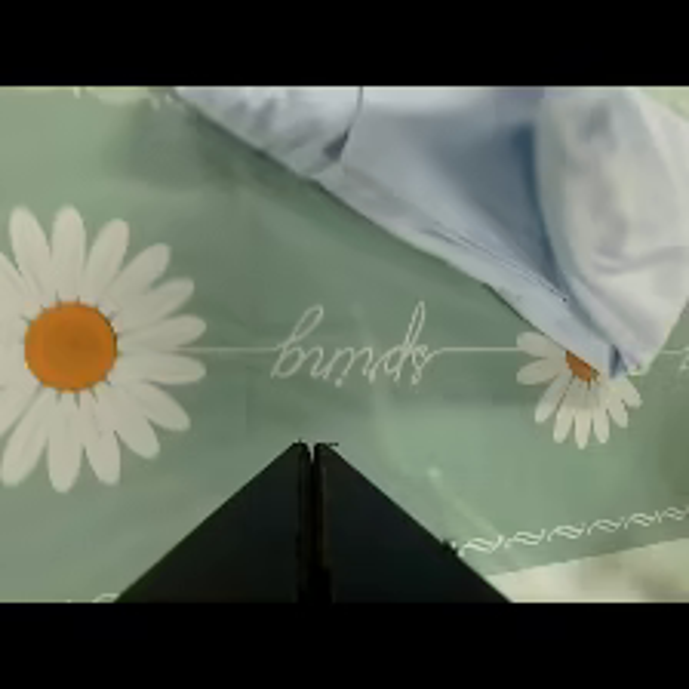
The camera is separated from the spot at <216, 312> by 34.3 cm.
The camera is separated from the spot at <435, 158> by 40.7 cm.
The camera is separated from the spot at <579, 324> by 45.9 cm.
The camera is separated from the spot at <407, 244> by 39.7 cm.
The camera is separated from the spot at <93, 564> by 31.4 cm.
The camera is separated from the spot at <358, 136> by 38.3 cm.
